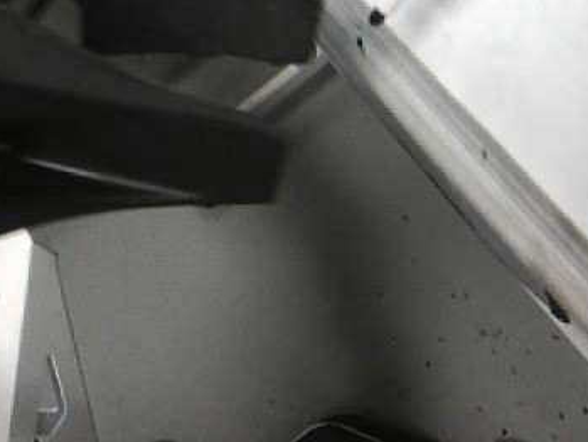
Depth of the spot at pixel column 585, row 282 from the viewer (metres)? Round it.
Roughly 0.22 metres.

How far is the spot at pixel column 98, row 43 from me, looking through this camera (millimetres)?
Roughly 245 millimetres.

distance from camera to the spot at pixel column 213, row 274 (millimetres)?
Roughly 1284 millimetres.

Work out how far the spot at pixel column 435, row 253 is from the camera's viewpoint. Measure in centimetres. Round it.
Roughly 114 centimetres.

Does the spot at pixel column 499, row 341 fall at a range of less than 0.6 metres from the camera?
No.

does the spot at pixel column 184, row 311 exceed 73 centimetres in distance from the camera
Yes.

